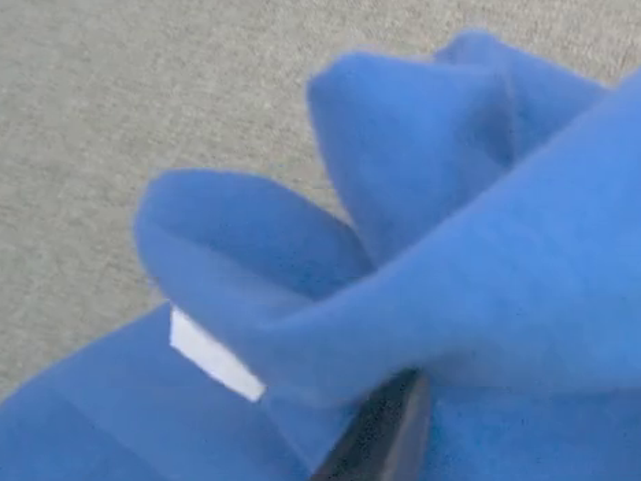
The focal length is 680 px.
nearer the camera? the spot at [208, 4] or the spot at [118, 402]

The spot at [118, 402].

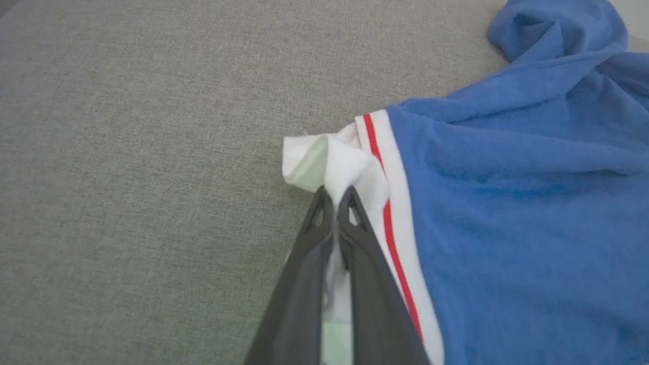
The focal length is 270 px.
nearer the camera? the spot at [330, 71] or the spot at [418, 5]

The spot at [330, 71].

